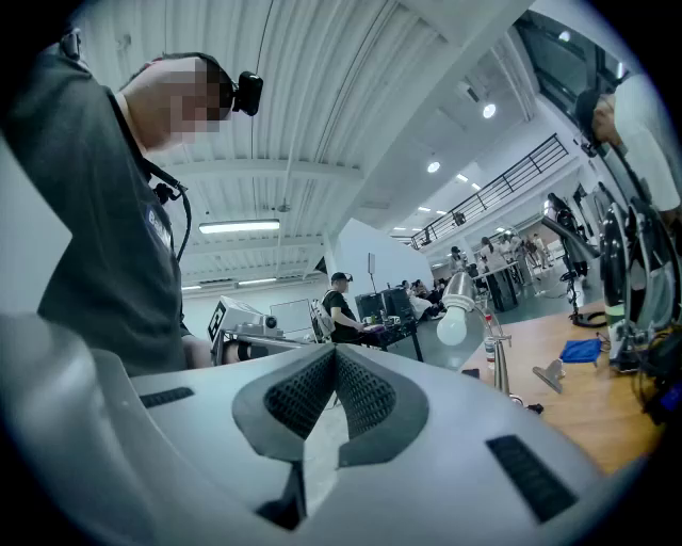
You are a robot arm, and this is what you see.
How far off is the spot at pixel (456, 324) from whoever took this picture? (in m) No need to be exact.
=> 0.21 meters from the camera.
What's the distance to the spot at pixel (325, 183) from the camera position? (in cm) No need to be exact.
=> Roughly 207 centimeters from the viewpoint.
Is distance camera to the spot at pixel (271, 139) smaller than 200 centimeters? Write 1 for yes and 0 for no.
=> 1
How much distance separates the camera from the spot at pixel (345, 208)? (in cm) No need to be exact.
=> Roughly 243 centimeters.
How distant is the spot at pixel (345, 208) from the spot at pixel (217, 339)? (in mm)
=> Best guess: 2491 millimeters.
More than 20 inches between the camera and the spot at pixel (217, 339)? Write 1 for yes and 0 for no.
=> 0
